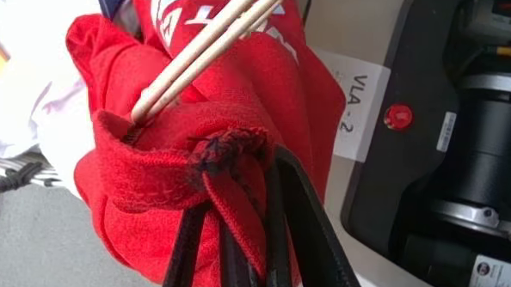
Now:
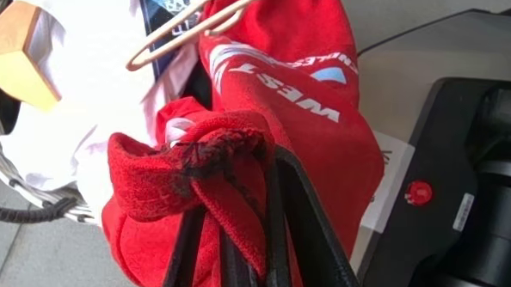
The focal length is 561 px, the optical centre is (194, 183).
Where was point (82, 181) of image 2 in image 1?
[44, 144]
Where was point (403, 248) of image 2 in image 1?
[387, 176]
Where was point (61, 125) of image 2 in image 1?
[14, 87]
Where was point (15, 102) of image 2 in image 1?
out of view
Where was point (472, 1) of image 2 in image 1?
out of view
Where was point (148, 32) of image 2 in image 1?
out of view
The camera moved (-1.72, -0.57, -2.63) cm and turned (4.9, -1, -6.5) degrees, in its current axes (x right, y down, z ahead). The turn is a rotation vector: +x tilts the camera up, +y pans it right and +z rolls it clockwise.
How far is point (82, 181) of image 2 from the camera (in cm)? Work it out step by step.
Same point in image 1: (44, 144)
Lens distortion: small
Without the rotation = (44, 144) rotated by (-4.9, 1, 6.5) degrees = (58, 176)
Parallax in x = 58 - 82 = -24 px
Pixels from centre = 58 - 194 = -136 px
Depth = (focal length × move right - pixels from centre × move ahead) / parallax = (561 × (-1.72) - (-136) × (-2.63)) / (-24) = (-964.92 - 357.68) / (-24) = -1322.6 / (-24) = 55.1 cm
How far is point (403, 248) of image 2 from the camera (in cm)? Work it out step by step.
Same point in image 1: (387, 176)
Lens distortion: small
Without the rotation = (387, 176) rotated by (-4.9, 1, 6.5) degrees = (396, 247)
Parallax in x = 396 - 403 = -7 px, too small to triangulate
Depth ≈ 58.9 cm
